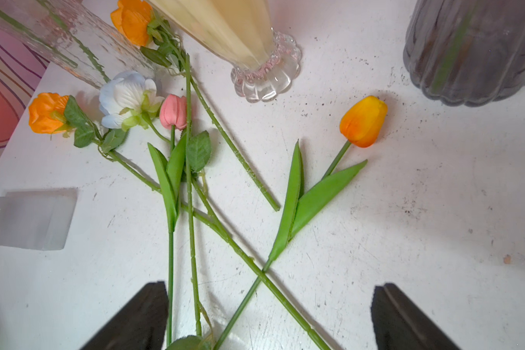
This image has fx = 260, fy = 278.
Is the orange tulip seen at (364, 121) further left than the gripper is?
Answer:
no
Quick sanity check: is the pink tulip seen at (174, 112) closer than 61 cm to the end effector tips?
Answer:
yes
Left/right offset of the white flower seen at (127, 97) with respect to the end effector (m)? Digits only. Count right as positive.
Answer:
-0.193
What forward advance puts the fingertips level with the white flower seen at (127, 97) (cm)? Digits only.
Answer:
26.5
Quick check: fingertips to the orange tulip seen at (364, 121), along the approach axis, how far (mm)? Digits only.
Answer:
157
